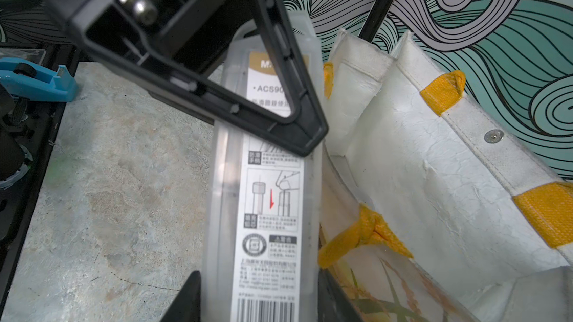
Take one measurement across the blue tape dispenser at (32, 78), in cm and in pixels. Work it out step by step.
Real size ~ 6.0 cm
Edge pixels: (30, 100), (35, 63)
Apparent size = sqrt((35 - 30)**2 + (100 - 63)**2) = 37 px
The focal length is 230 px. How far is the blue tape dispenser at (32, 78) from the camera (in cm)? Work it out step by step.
Depth = focal length * real size / apparent size = 230 * 6.0 / 37 = 37.3 cm
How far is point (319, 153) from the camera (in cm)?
8.5
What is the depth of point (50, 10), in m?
0.064
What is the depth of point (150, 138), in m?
0.396
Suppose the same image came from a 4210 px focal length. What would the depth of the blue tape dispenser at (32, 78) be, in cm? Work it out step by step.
Depth = focal length * real size / apparent size = 4210 * 6.0 / 37 = 682.7 cm
